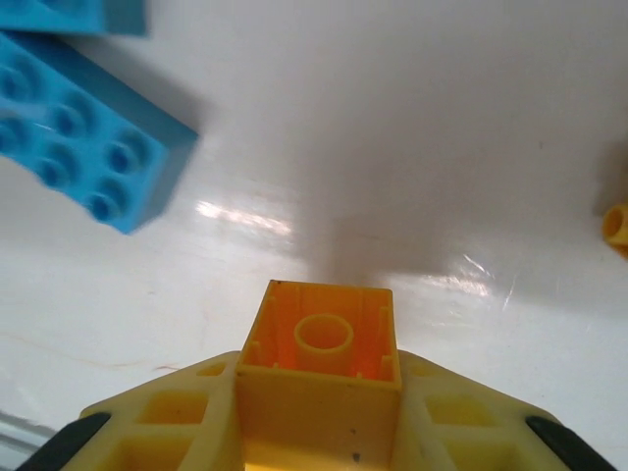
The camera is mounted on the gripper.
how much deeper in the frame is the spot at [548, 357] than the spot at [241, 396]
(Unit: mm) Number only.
44
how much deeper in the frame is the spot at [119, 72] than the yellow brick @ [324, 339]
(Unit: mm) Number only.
25
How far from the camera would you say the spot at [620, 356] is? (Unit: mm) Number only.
114
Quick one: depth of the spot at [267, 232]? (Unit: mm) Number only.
122
